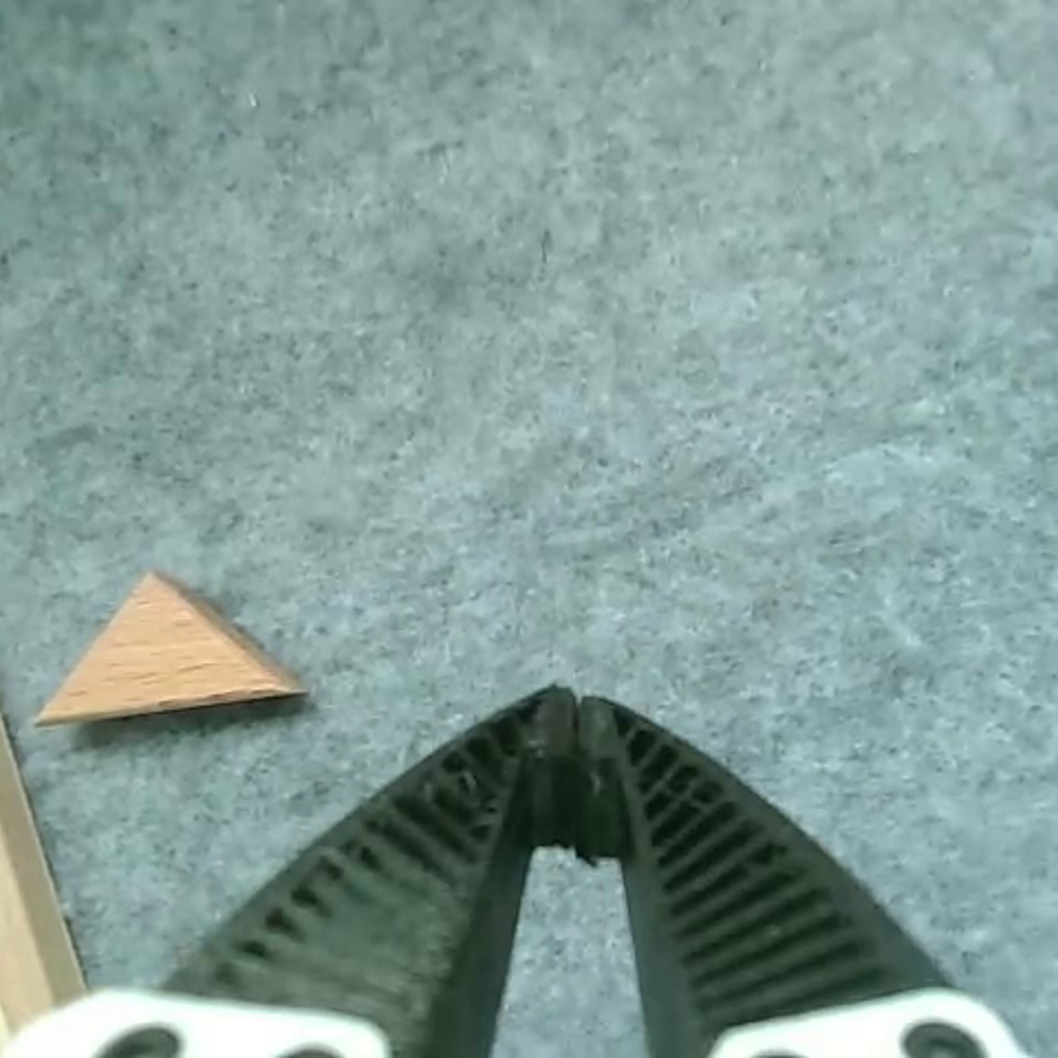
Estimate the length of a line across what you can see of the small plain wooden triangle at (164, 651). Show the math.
Actual span: about 2.5 cm
Opposite edges: (154, 573), (172, 711)
Span in the image = sqrt((172 - 154)^2 + (711 - 573)^2) = 139 px
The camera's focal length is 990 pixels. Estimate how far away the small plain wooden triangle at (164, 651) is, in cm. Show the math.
Distance = focal length * actual span / span in the image = 990 * 2.5 / 139 = 17.8 cm
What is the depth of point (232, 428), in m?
0.191
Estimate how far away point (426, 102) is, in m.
0.199
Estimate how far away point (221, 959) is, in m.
0.080
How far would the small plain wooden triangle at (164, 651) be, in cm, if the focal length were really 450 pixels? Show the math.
Distance = focal length * actual span / span in the image = 450 * 2.5 / 139 = 8.1 cm
